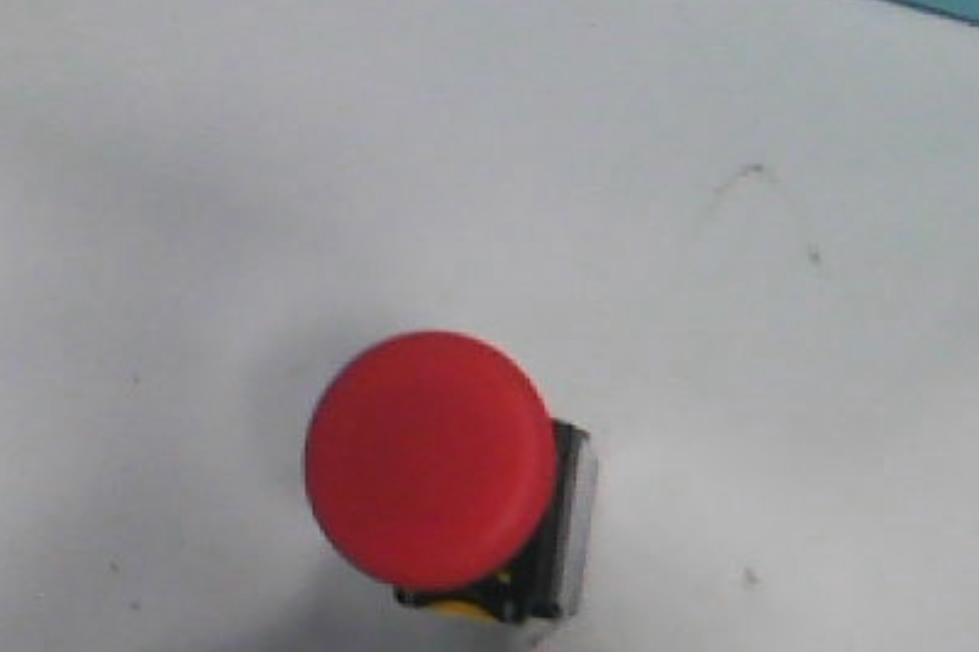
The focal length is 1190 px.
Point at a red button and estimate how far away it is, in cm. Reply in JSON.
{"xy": [428, 443], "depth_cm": 18.3}
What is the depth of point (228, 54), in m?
0.282
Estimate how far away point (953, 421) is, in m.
0.245
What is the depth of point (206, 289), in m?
0.275
